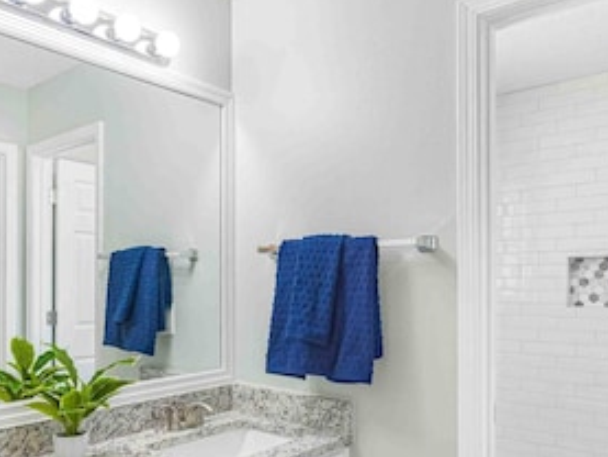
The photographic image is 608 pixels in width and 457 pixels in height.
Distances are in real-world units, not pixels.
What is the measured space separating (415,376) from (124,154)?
1187 mm

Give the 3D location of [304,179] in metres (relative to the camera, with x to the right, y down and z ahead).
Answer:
(0.00, -0.16, 2.13)

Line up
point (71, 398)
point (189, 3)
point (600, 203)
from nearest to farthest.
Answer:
point (71, 398) < point (189, 3) < point (600, 203)

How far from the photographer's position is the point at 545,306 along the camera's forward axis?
342 cm

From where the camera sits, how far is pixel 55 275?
178 centimetres

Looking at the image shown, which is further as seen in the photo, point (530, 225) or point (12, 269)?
point (530, 225)

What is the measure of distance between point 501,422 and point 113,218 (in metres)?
2.64

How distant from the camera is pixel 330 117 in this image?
2.08 metres

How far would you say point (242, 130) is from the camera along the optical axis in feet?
7.62

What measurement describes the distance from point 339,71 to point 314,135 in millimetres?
219

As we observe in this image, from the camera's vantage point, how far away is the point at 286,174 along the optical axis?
218 centimetres

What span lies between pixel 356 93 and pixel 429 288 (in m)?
0.68

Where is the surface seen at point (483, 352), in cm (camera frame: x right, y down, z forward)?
(51, 36, 168)

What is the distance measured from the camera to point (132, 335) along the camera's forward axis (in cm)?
199

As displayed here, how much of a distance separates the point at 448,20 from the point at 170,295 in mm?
1261

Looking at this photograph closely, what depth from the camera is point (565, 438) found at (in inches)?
128

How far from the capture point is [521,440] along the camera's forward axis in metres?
3.41

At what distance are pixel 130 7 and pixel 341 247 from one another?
105cm

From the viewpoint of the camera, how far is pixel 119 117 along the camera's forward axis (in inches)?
78.4

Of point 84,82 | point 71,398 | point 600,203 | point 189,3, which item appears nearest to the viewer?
point 71,398

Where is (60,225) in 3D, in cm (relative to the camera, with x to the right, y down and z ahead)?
(-74, 0, 181)

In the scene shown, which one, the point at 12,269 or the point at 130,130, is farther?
the point at 130,130

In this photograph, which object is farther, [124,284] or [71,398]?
[124,284]
